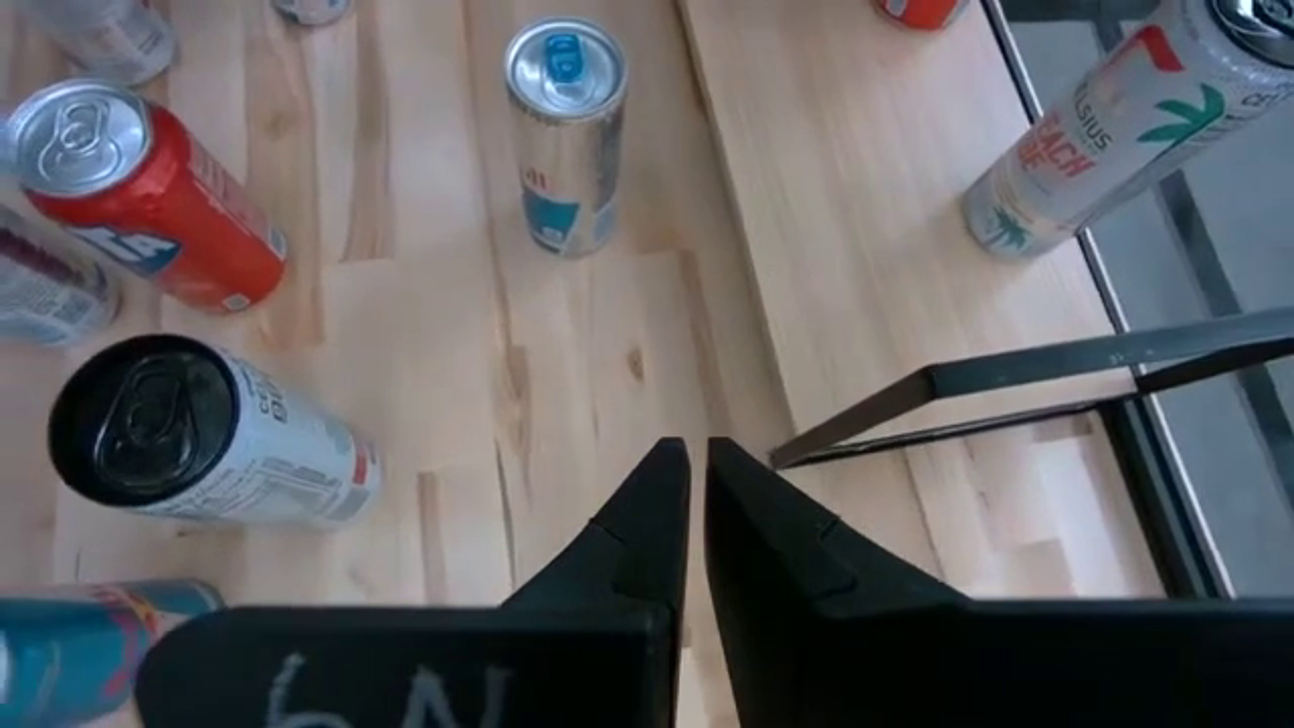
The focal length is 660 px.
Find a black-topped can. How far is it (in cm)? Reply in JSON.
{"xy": [193, 437], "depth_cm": 20.0}
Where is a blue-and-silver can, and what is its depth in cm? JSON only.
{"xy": [563, 132], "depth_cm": 27.8}
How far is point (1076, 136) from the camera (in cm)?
28.7
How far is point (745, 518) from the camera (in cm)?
7.6
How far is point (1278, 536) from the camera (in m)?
1.270
